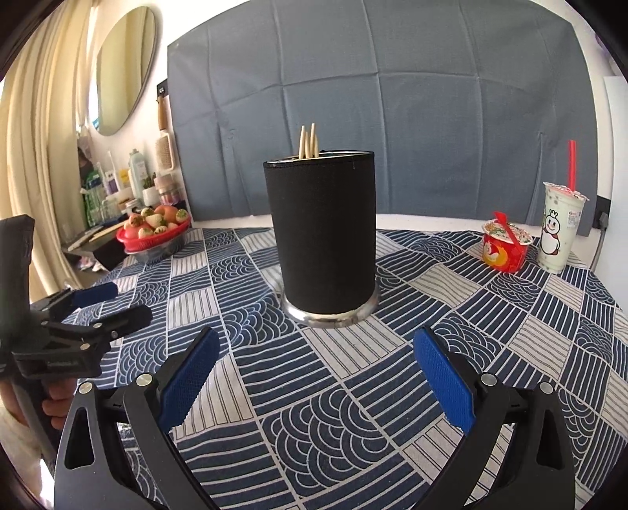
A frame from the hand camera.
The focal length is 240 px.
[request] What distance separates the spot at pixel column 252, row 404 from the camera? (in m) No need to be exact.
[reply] roughly 0.16 m
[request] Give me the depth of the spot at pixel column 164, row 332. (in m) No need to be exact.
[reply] roughly 0.24 m
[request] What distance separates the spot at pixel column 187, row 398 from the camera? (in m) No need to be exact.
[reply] roughly 0.07 m
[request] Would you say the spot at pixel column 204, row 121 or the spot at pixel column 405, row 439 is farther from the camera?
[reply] the spot at pixel column 204, row 121
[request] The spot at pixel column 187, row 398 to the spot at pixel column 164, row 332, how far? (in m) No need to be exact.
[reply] roughly 0.22 m
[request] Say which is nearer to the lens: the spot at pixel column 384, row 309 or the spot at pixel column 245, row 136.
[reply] the spot at pixel column 384, row 309
